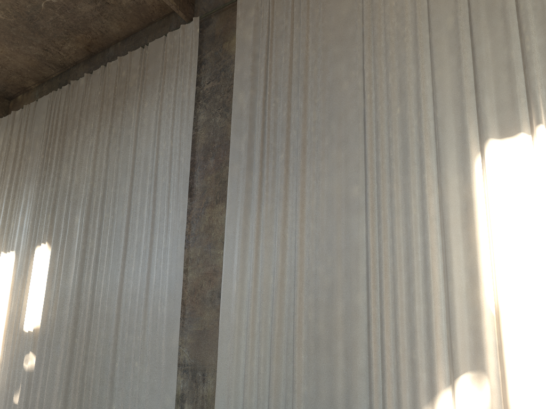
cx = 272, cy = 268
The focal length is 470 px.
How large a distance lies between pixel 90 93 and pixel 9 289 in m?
5.12

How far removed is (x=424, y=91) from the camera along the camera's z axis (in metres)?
6.53

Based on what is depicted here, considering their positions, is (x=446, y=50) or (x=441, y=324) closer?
(x=441, y=324)

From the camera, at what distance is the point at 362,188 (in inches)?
266

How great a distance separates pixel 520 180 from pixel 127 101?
8179mm

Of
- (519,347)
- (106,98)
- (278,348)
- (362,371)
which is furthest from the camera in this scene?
(106,98)

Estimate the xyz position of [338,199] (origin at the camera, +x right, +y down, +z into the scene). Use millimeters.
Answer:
(971, -1009, 6907)

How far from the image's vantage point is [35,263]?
433 inches

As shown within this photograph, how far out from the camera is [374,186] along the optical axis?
6684mm

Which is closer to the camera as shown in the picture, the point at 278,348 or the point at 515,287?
the point at 515,287

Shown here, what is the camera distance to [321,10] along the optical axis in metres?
7.86

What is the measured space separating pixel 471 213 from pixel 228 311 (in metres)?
3.90

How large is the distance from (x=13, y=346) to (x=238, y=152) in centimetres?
703

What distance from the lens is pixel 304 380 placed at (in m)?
6.64

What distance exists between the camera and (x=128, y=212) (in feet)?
31.2

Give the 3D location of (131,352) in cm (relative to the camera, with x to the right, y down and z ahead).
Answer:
(-260, 157, 862)

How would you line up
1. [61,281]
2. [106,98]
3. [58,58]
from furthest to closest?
[58,58] → [106,98] → [61,281]

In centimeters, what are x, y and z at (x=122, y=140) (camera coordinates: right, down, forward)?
(-328, -276, 1019)

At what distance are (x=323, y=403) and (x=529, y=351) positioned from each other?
8.62 ft

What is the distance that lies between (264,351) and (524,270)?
366 centimetres

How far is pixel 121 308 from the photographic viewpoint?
29.7 feet

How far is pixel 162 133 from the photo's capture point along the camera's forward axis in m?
9.49

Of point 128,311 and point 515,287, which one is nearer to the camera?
point 515,287
